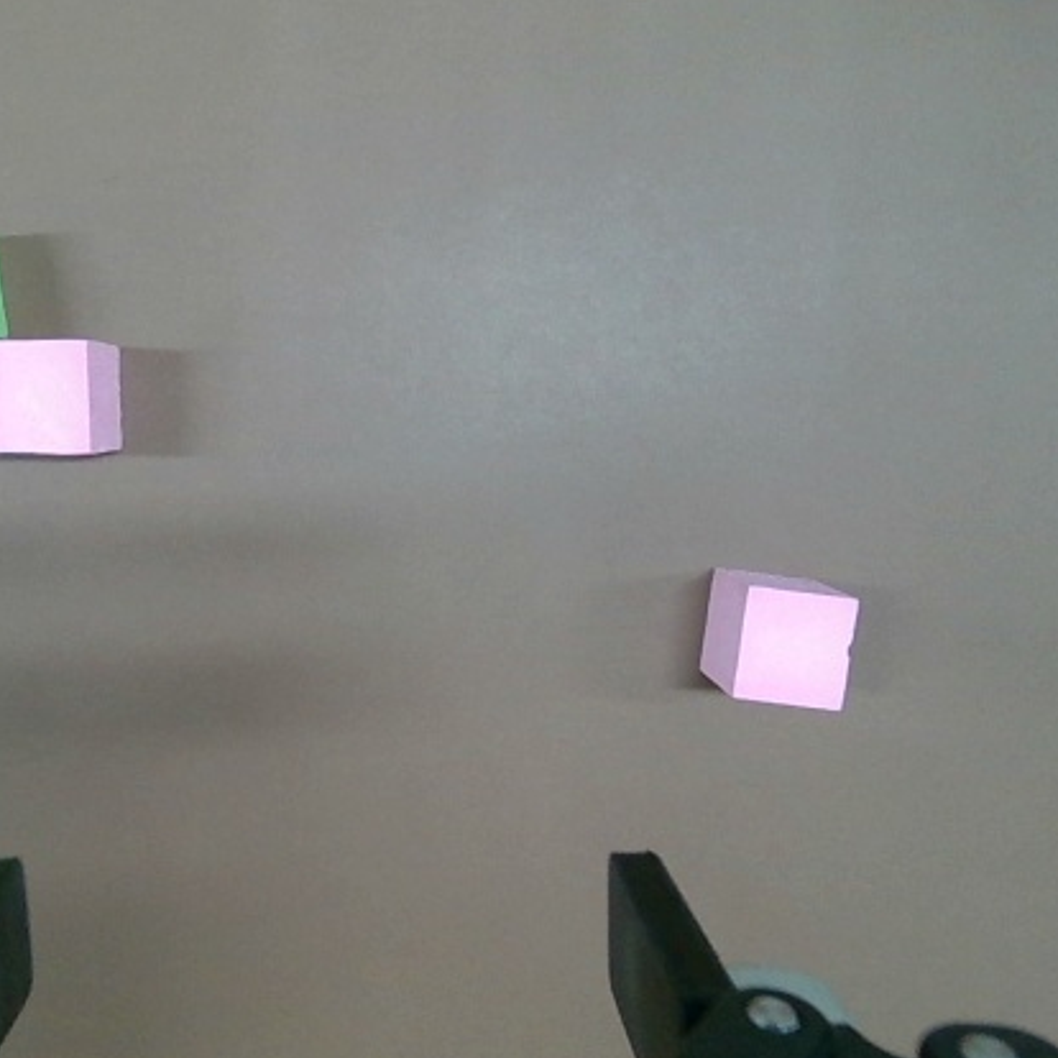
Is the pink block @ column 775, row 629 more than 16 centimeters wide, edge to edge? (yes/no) No
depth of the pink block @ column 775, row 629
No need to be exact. 20 inches
